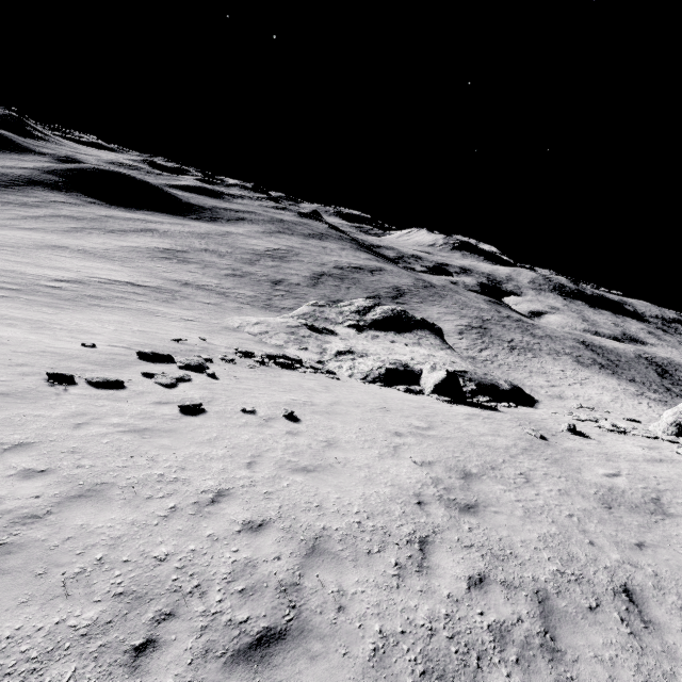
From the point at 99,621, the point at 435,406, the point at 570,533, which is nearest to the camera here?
the point at 99,621

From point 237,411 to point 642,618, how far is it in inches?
408

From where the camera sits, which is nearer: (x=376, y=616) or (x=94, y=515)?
(x=376, y=616)

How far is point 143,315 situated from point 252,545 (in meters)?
23.9

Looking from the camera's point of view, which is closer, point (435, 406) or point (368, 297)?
point (435, 406)

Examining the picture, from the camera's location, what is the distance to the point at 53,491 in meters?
5.84

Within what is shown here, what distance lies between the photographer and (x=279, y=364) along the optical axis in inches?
821

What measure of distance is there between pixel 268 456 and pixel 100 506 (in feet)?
11.8

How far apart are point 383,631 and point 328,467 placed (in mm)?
4080

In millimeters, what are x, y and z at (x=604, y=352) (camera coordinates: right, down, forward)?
(58636, 2488, 75812)

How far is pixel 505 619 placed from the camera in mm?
5551

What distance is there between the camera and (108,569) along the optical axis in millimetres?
4746

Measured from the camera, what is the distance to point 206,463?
7.68 meters

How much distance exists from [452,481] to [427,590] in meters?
4.22

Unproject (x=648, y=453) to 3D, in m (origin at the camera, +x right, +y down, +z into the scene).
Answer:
(13.81, 5.05, 15.31)

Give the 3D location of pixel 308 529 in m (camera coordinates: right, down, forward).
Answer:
(-0.61, 3.54, 6.41)

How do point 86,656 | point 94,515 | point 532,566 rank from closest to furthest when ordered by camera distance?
point 86,656
point 94,515
point 532,566

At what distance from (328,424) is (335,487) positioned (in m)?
3.75

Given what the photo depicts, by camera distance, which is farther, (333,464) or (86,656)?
(333,464)

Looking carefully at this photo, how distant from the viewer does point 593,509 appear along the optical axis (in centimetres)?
955

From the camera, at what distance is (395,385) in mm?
22406

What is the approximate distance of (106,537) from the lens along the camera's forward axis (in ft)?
17.0

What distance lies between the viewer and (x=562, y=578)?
264 inches
